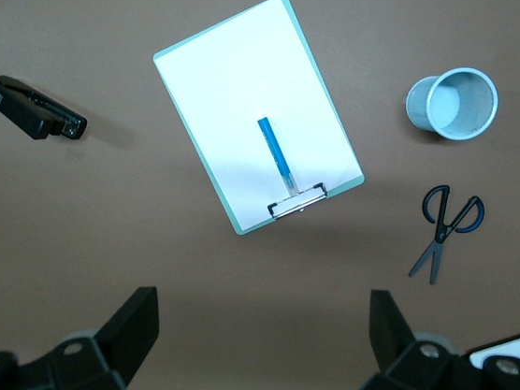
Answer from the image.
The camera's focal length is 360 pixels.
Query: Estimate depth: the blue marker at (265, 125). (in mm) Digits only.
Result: 544
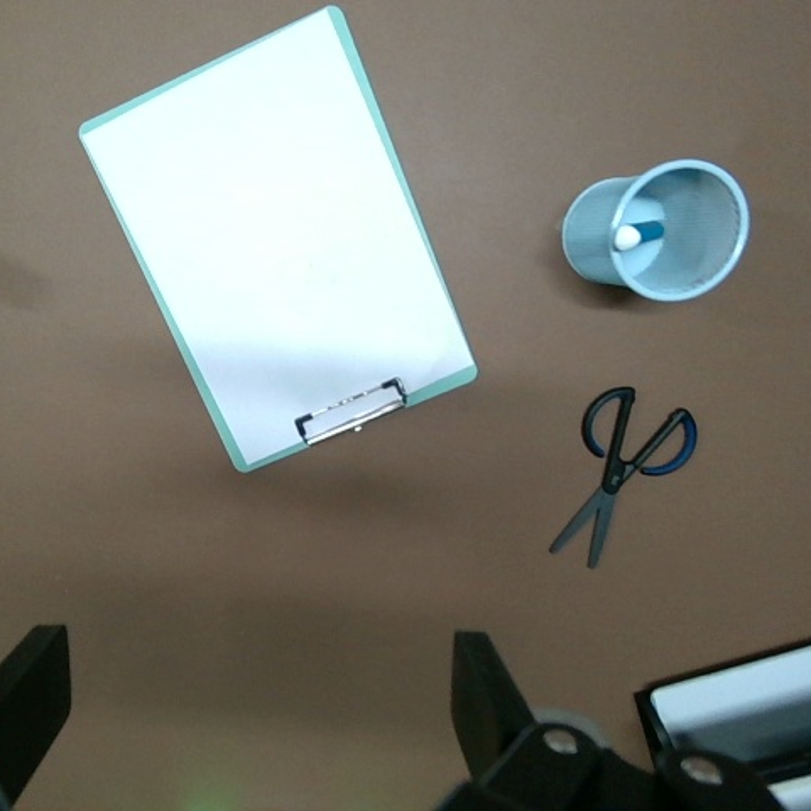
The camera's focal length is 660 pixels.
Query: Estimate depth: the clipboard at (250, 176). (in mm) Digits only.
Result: 515
